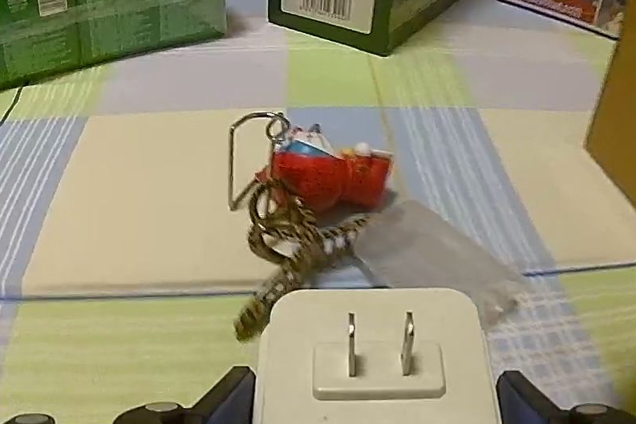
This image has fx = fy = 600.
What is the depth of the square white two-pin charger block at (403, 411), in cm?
13.3
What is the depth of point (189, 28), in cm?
47.1
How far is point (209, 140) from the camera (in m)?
0.39
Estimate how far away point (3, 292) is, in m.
0.27
